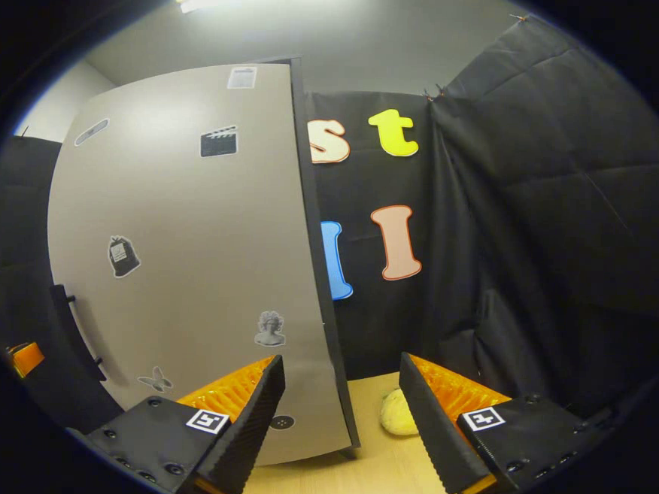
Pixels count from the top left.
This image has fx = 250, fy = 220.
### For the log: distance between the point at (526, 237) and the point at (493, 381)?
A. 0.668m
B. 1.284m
A

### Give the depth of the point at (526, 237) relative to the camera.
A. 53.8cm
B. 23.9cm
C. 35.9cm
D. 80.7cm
A

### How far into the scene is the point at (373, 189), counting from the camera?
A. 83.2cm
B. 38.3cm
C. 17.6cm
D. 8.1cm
A

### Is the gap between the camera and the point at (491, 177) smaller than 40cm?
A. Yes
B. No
B

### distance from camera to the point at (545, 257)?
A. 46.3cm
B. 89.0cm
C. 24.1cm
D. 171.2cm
A

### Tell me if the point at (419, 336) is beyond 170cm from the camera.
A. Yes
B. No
B

